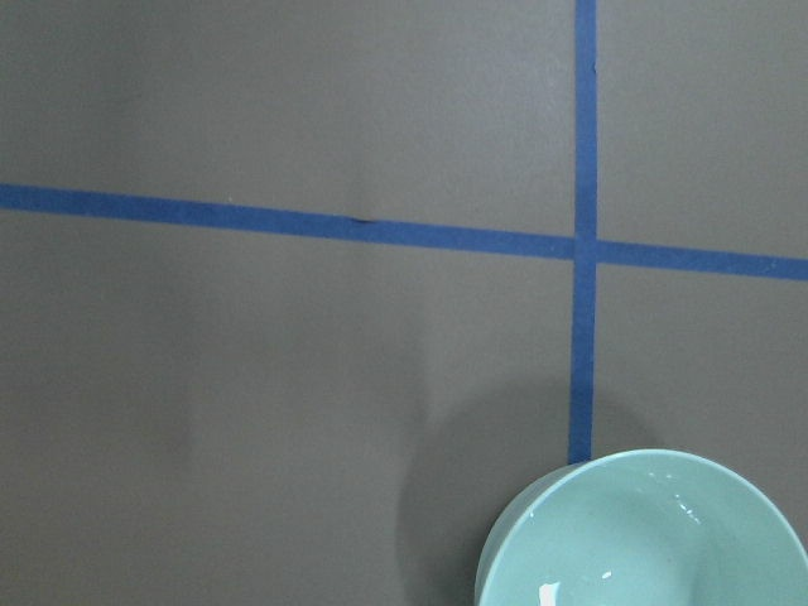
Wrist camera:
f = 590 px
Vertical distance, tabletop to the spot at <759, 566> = 30 mm
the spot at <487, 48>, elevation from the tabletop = 0 mm
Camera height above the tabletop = 235 mm
